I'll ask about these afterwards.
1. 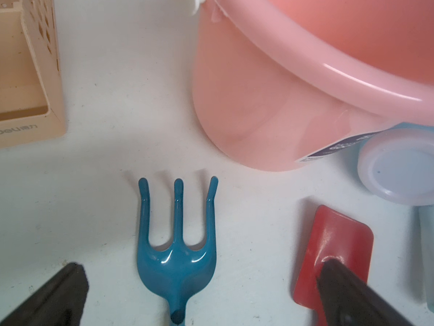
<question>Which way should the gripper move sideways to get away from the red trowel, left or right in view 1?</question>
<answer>left</answer>
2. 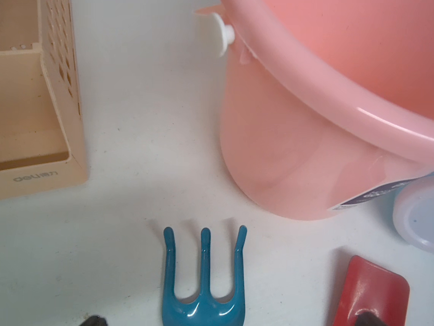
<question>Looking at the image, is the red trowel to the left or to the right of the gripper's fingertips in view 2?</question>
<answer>right</answer>
